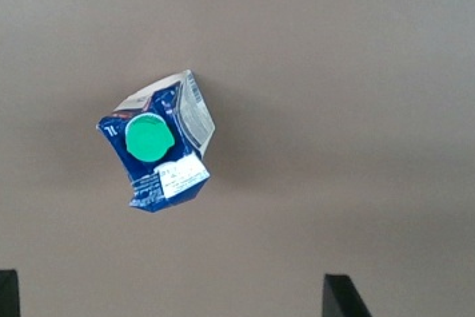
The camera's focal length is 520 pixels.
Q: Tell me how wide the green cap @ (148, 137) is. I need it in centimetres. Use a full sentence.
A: The green cap @ (148, 137) is roughly 3.5 centimeters across.
